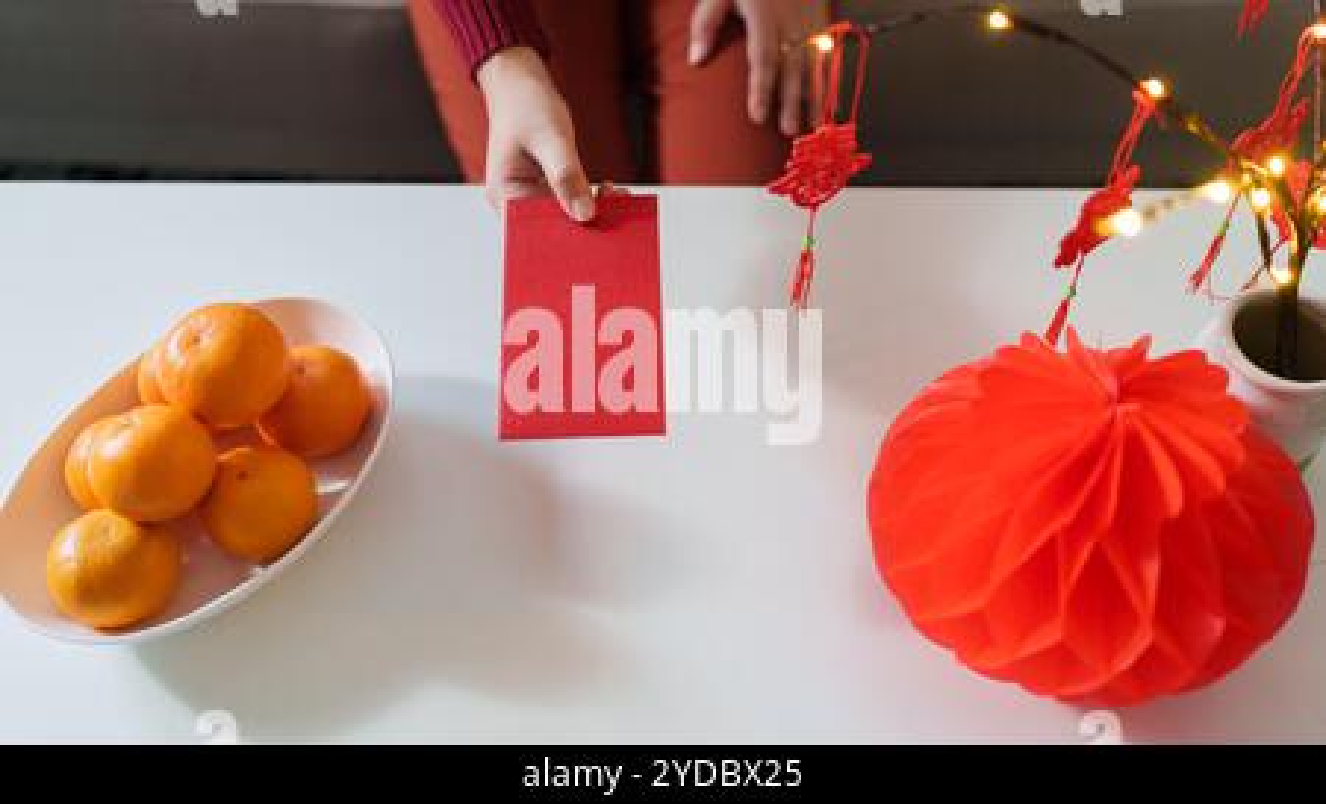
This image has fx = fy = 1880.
The red paper honeycomb lantern located at (1088, 522) and the orange located at (113, 569) sit about 18.7 in from each other.
Seen from the camera, the red envelope located at (581, 322) lies at a depth of 41.8 in.
The camera's distance to the spot at (478, 387) is greater than its distance to the red paper honeycomb lantern located at (1088, 522) by 8.2 in.
From the lens, the orange located at (113, 569) is about 36.6 in away.
The camera depth at the red tassel located at (1065, 307) is 36.3 in.
In the comparison between the spot at (1303, 628) and the spot at (72, 281), the closer to the camera is the spot at (1303, 628).
